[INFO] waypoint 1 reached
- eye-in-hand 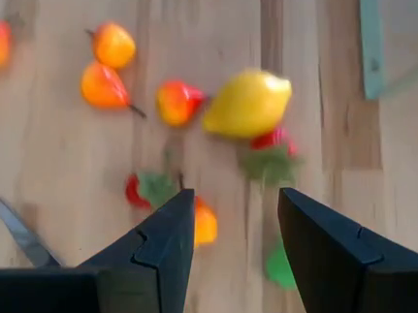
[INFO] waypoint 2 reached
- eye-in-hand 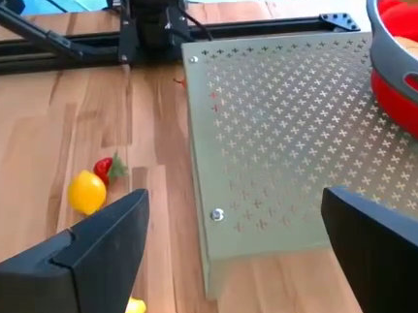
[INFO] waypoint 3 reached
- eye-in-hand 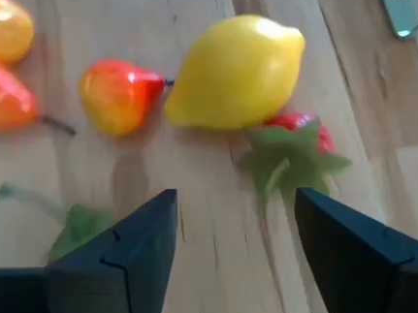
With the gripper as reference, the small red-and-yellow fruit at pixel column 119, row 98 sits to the left.
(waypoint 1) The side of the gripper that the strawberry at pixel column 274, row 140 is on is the right.
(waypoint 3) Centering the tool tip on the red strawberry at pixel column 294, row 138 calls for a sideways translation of 2 cm to the right.
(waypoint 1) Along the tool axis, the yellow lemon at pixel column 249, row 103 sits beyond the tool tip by 10 cm.
